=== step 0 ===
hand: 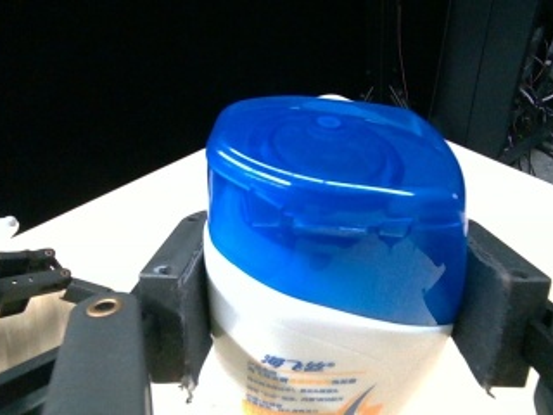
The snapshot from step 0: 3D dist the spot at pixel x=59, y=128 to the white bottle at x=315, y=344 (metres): 0.808
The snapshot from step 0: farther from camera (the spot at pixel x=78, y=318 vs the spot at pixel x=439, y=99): spot at pixel x=439, y=99
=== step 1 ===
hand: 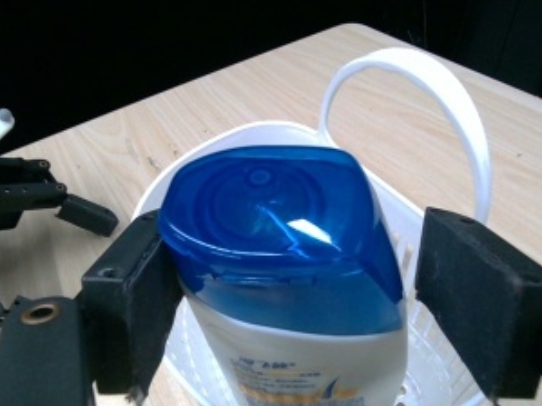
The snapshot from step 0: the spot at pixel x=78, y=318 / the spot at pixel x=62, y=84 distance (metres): 0.773
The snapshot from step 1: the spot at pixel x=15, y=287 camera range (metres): 0.278
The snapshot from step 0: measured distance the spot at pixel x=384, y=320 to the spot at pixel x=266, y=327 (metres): 0.022
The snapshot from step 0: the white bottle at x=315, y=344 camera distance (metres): 0.071
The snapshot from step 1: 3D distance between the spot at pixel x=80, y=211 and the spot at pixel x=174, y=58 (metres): 0.630
